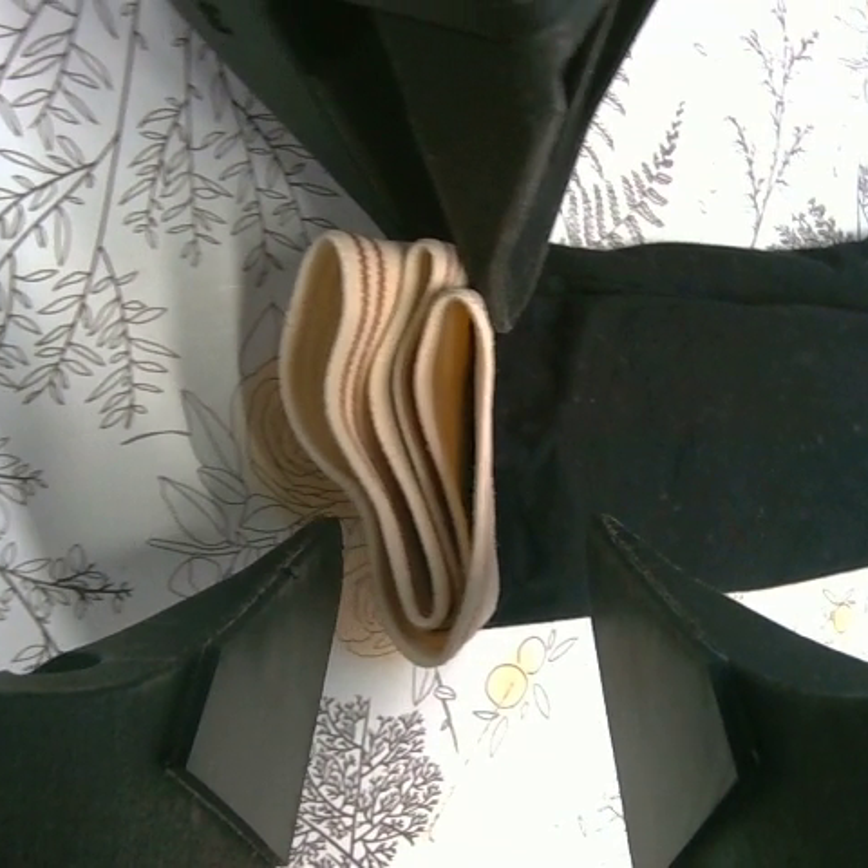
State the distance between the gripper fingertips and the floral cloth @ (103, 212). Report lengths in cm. Approx. 9.2 cm
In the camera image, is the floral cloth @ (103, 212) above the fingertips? Yes
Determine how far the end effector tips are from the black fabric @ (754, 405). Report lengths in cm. Approx. 9.2 cm
